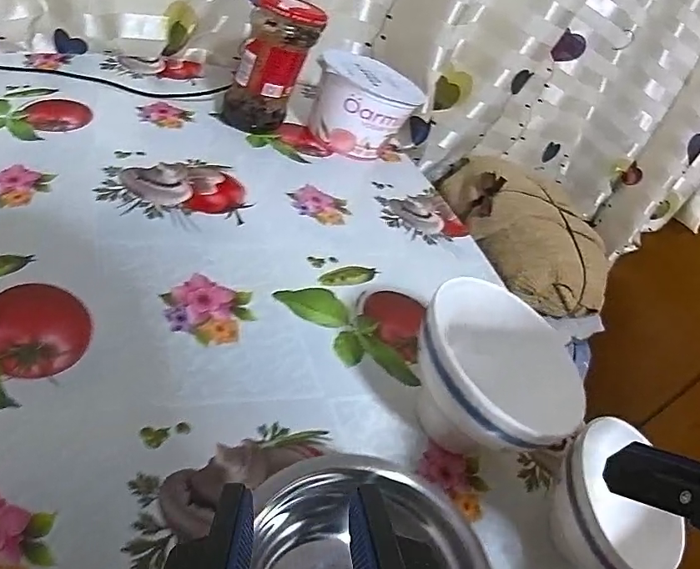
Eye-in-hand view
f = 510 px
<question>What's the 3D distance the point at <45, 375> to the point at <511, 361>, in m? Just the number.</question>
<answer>0.261</answer>
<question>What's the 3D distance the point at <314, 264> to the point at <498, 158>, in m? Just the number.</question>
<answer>0.523</answer>
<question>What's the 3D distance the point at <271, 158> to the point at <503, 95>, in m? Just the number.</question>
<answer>0.390</answer>
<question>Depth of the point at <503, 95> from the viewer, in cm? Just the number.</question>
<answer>67.5</answer>
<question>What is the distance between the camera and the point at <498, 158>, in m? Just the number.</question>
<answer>0.783</answer>
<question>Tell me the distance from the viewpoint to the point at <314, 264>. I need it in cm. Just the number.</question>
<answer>37.3</answer>
